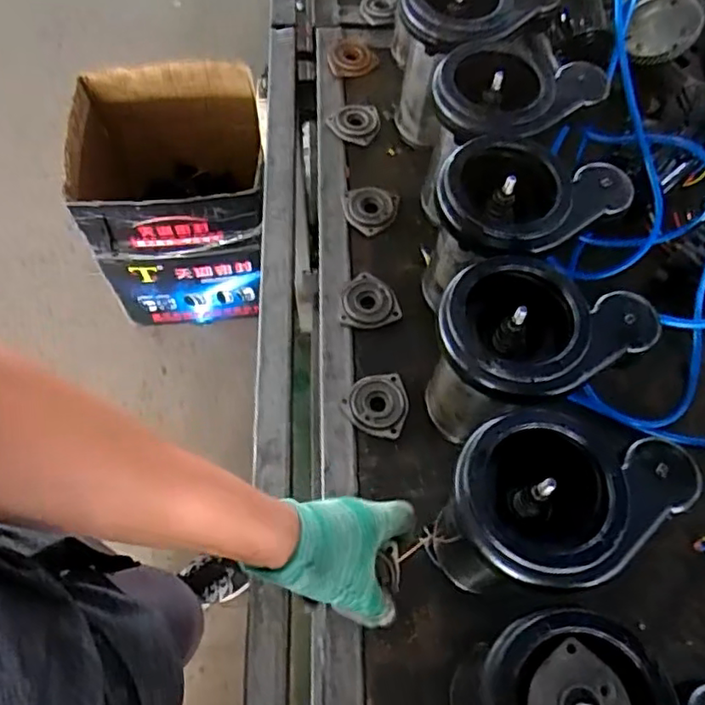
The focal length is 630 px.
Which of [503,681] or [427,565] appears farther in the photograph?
[427,565]

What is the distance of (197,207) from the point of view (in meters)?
1.184

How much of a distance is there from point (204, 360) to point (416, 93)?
97.5 centimetres

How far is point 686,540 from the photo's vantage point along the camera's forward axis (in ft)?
1.930

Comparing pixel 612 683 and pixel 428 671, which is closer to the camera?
pixel 612 683

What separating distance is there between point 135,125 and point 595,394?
125.7cm

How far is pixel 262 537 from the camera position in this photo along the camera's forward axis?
432mm

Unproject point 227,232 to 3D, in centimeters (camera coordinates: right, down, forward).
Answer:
(-25.1, -24.0, 125.6)

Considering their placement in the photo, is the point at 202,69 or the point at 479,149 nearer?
the point at 479,149

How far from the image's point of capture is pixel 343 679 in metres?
0.524

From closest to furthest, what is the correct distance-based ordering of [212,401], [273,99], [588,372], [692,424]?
[588,372] < [692,424] < [273,99] < [212,401]

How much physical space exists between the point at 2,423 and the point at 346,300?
0.409 metres

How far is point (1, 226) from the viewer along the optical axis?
1851 mm

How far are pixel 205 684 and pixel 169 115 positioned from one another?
1.220m

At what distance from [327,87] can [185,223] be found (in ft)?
1.482

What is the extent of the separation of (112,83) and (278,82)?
647mm

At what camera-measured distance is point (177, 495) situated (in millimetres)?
403

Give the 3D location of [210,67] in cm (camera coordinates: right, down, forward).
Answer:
(-30.3, -60.8, 134.3)

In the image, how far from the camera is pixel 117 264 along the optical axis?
132.0 cm

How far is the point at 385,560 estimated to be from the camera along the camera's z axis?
0.511 m

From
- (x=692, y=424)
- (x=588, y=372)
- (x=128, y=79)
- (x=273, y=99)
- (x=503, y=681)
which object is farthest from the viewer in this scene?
(x=128, y=79)

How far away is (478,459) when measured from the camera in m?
0.430

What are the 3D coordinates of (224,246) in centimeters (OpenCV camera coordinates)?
(-26.5, -21.9, 129.3)
